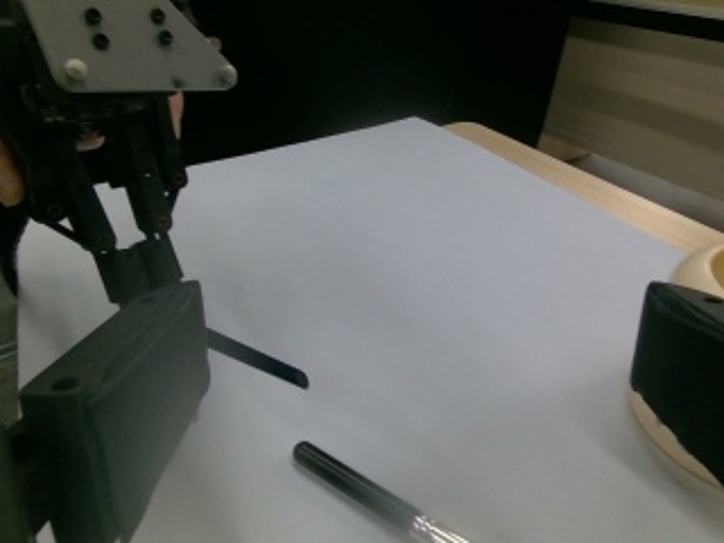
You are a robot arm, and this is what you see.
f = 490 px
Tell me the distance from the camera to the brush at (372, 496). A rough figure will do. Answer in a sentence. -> Looking through the camera, the brush at (372, 496) is about 9 inches away.
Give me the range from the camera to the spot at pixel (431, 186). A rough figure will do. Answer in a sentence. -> Measured from the camera, the spot at pixel (431, 186) is 21 inches away.
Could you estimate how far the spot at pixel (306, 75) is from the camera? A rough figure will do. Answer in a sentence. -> The camera's distance to the spot at pixel (306, 75) comes out to 35 inches.
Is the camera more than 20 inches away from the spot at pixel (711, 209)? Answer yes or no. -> yes
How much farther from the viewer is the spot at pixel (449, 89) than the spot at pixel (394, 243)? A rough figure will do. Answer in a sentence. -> The spot at pixel (449, 89) sits deeper in the scene than the spot at pixel (394, 243), by 27 inches.
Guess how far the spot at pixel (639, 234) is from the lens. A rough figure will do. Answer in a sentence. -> In this image, the depth of the spot at pixel (639, 234) is roughly 17 inches.
